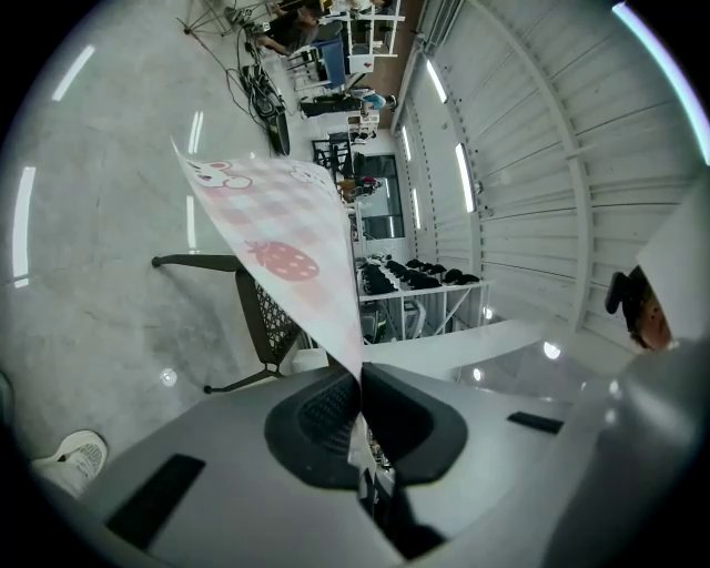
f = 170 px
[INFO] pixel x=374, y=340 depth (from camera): 1.406 metres
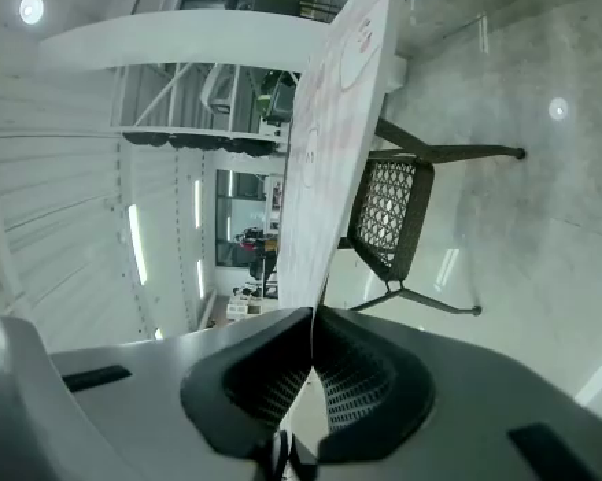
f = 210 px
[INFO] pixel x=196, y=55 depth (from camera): 0.790 metres
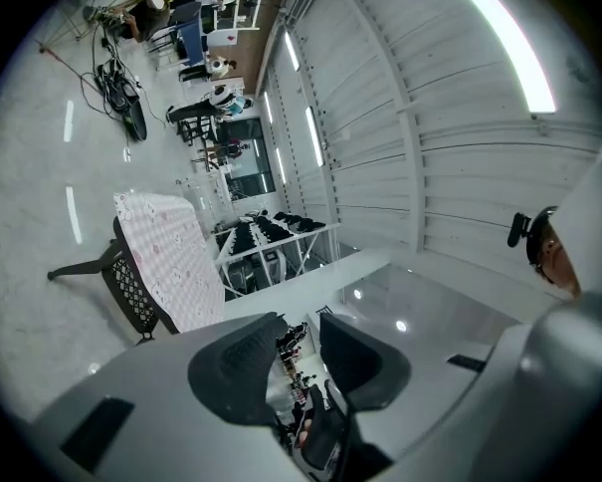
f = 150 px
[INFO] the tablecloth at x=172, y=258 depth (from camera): 0.472 metres
